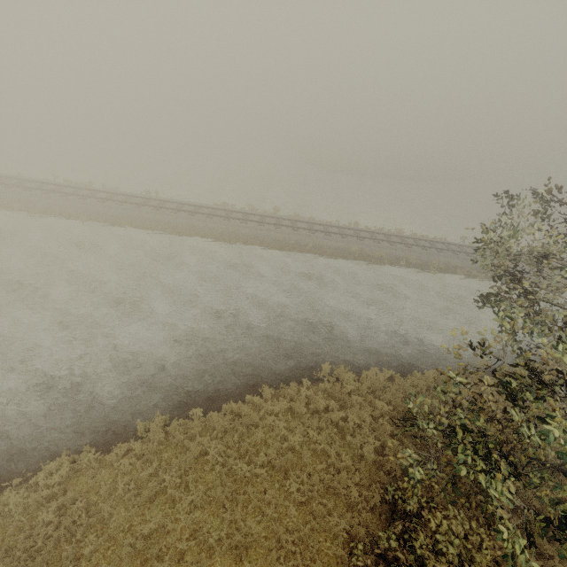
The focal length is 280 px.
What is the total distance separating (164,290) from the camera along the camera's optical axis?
52.5 ft

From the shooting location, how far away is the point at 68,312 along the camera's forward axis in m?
13.6

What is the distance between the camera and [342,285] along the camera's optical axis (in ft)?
63.0

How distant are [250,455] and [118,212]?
20453 millimetres

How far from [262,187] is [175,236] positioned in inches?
690

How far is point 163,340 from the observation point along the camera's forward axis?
1292 centimetres

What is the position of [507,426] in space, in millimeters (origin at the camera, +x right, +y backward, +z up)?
(4590, -5816, -2935)

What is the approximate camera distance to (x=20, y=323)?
12641 mm

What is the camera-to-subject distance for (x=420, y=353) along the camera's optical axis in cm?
1471

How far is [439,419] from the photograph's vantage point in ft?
27.0

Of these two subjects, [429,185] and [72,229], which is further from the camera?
[429,185]

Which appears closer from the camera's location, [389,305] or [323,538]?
[323,538]

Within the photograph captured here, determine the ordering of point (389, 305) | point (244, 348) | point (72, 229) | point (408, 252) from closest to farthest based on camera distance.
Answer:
point (244, 348) < point (389, 305) < point (72, 229) < point (408, 252)

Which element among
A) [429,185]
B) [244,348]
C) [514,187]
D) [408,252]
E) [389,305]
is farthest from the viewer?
[514,187]

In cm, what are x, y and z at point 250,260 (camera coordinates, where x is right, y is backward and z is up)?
(-237, -2022, 167)

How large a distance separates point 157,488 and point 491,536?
27.3 ft

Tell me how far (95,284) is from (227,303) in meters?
7.30

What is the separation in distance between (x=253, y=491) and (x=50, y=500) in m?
5.44

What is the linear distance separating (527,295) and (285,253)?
15308 mm

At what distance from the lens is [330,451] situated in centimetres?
959

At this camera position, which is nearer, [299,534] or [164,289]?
[299,534]

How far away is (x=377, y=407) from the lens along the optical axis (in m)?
11.3
